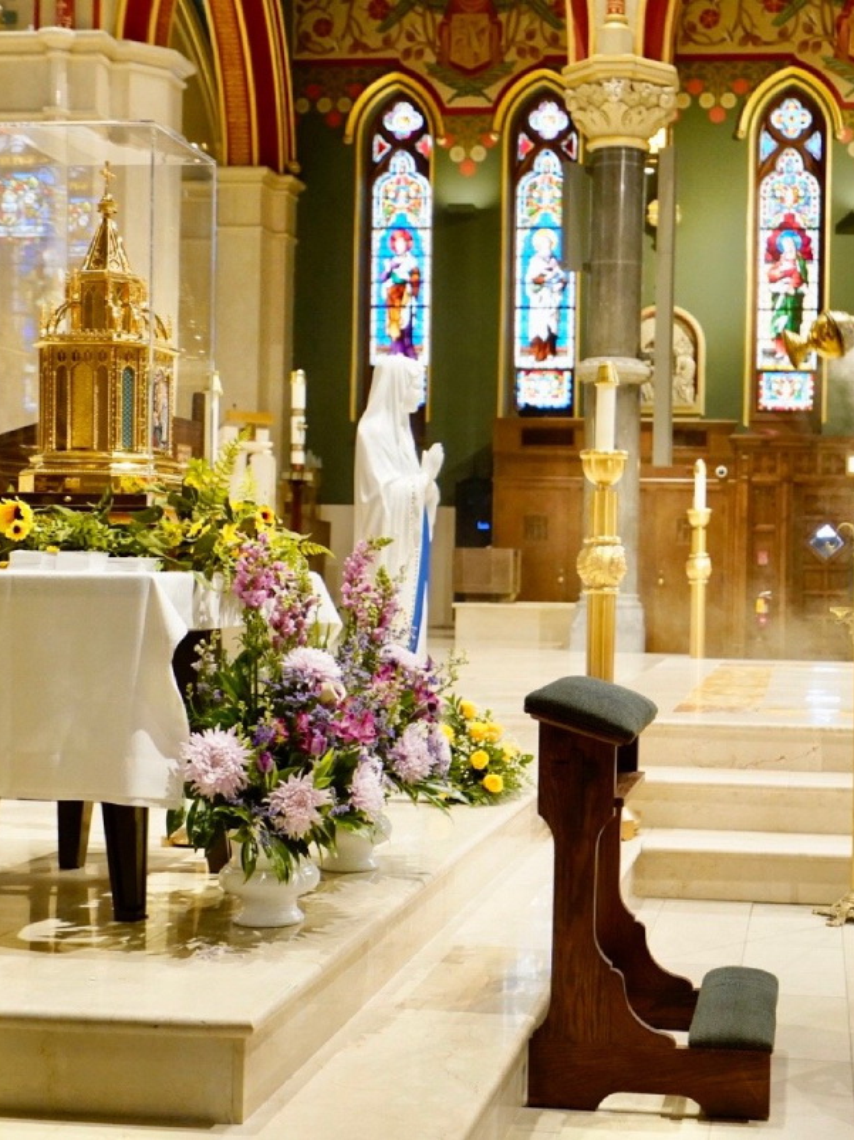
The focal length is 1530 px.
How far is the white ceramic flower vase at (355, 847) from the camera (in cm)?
410.5
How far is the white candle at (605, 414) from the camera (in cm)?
552.3
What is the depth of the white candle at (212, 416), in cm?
576.6
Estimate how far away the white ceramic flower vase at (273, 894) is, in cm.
346.1
